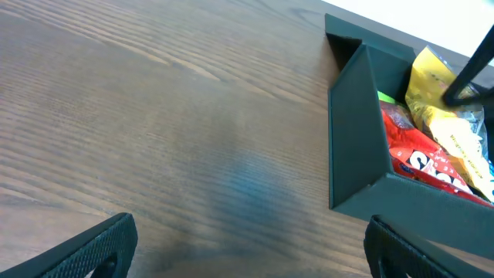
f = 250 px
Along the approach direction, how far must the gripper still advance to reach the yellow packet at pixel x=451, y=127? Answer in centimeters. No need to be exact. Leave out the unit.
17

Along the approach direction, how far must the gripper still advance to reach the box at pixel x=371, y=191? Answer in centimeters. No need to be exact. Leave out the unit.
9

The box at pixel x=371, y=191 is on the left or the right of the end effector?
right

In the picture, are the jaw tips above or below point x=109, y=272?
above

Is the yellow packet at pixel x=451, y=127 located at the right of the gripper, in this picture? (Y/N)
Y

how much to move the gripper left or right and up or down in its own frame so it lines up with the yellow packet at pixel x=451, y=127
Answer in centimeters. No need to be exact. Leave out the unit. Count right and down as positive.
[22, 3]

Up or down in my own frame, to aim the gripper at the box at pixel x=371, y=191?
down

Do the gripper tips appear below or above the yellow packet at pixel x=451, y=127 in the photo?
below

